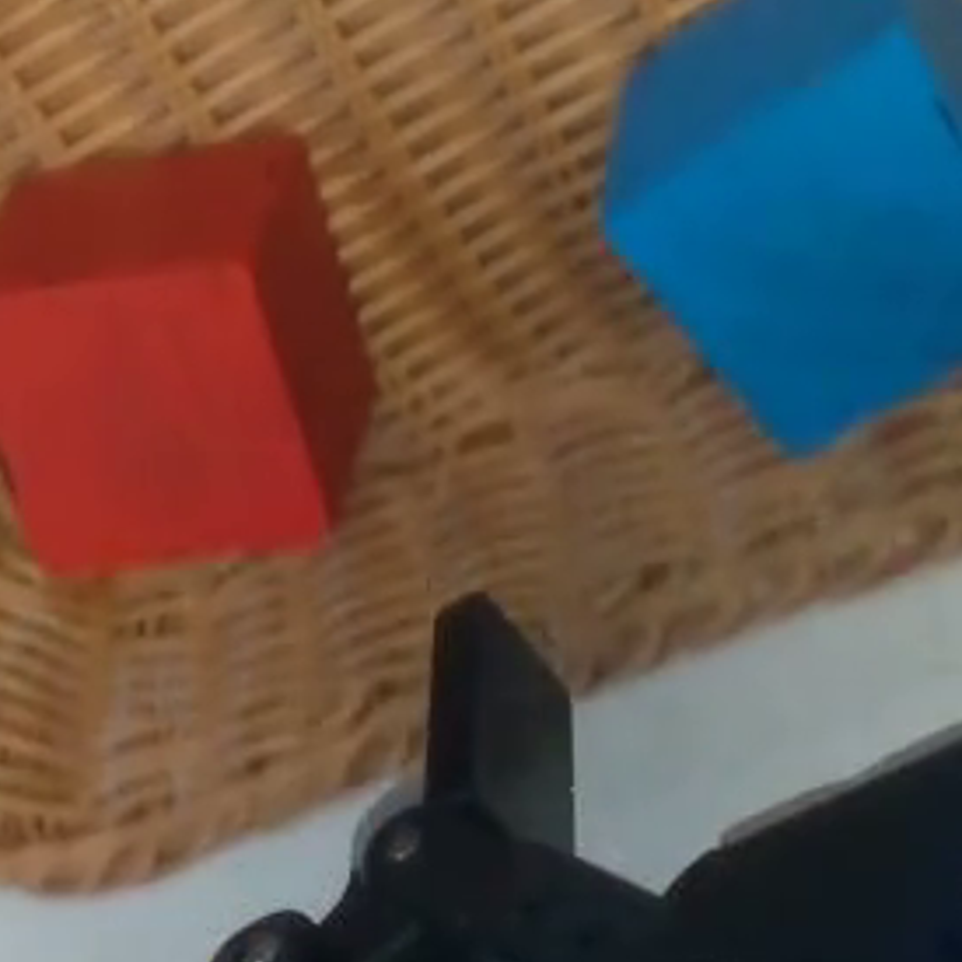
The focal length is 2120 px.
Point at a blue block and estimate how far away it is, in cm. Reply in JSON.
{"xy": [834, 187], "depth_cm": 28.7}
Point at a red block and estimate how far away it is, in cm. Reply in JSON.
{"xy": [148, 316], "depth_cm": 31.3}
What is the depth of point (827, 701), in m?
0.423
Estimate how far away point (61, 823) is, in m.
0.394
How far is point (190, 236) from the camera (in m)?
0.318
